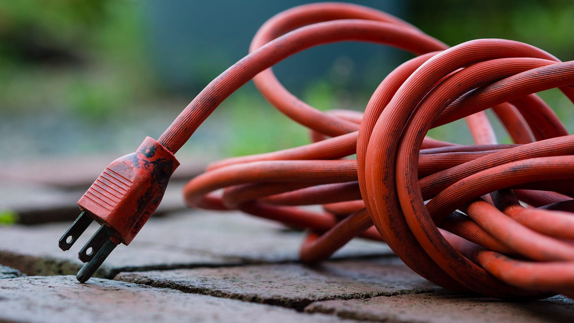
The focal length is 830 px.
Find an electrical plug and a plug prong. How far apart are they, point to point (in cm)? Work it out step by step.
Electrical plug: pixel (120, 203), depth ≈ 29.8 cm
Plug prong: pixel (95, 262), depth ≈ 31.4 cm
Difference in the image plane ≈ 2.7 cm
Depth difference = 31.4 - 29.8 = 1.6 cm
Distance = √(difference in the image plane² + depth difference²) = √(2.7² + 1.6²) = 3.1 cm
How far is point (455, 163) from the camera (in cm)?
31.1
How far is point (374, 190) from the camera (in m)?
0.295
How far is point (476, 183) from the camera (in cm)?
29.1
